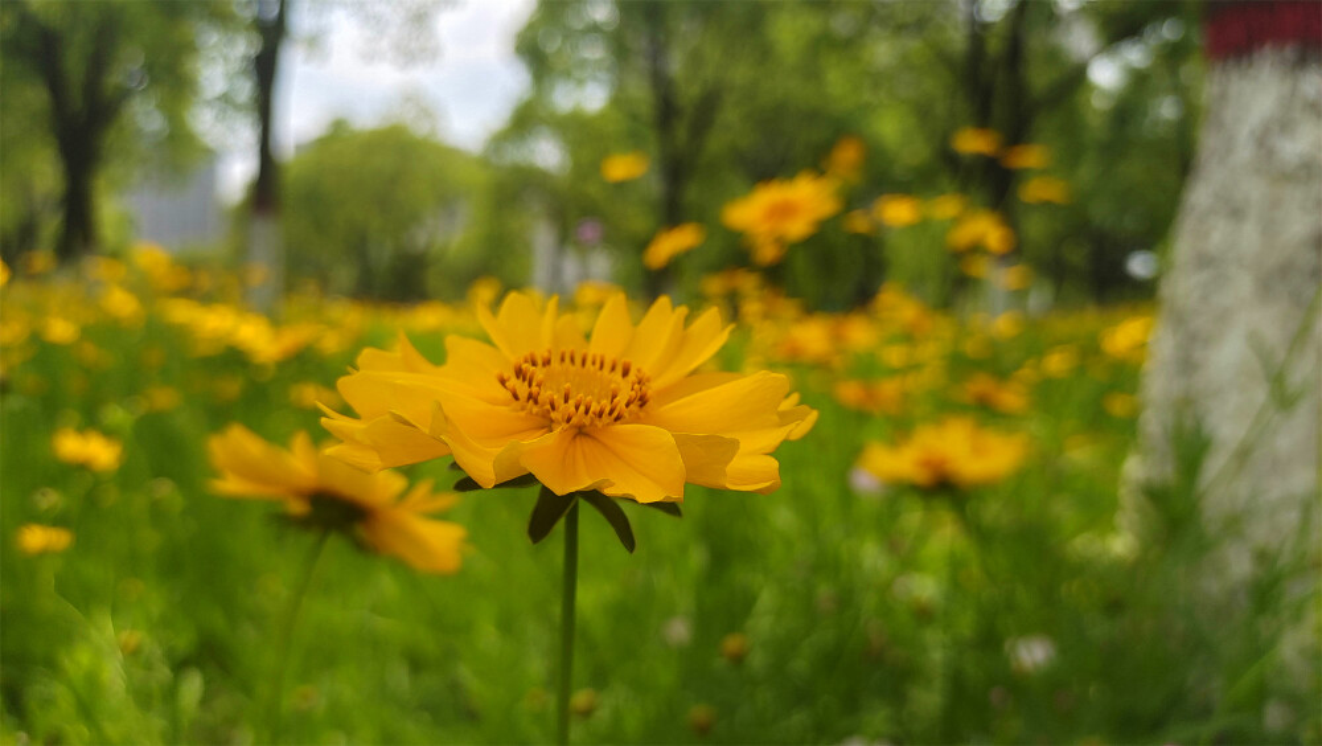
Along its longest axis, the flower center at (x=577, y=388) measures 2 centimeters.
